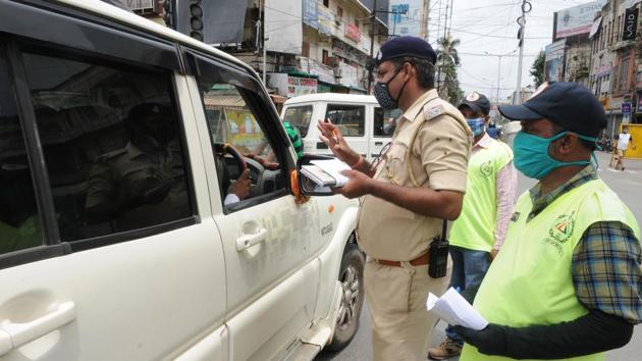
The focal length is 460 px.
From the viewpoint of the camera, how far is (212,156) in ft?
5.78

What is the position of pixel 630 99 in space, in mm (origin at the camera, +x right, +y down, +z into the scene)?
(23668, -6200, 35125)

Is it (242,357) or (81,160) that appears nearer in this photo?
(81,160)

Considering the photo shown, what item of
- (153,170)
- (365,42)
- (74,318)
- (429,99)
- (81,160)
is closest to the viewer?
(74,318)

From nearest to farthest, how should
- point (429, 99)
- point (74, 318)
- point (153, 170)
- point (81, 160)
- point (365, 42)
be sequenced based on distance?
1. point (74, 318)
2. point (81, 160)
3. point (153, 170)
4. point (429, 99)
5. point (365, 42)

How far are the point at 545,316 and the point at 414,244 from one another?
2.23 feet

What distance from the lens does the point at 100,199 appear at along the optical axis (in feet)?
4.47

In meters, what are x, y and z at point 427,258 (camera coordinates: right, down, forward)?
(0.47, 0.34, 2.01)

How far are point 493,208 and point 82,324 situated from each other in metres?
2.75

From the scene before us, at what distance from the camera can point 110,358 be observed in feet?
3.91

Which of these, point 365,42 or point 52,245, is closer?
point 52,245

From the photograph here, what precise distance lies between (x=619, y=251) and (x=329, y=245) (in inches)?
71.8

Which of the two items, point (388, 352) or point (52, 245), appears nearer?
point (52, 245)

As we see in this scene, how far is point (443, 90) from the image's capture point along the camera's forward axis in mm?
56344

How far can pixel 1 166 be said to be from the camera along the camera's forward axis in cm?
107

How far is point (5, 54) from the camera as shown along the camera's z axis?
1077 mm

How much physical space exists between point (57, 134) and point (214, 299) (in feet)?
2.44

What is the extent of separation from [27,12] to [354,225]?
2440mm

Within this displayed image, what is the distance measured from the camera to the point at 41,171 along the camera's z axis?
114 centimetres

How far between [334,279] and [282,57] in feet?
69.8

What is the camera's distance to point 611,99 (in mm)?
39969

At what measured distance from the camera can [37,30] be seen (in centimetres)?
111

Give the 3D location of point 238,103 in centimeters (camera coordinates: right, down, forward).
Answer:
(-42, -39, 233)
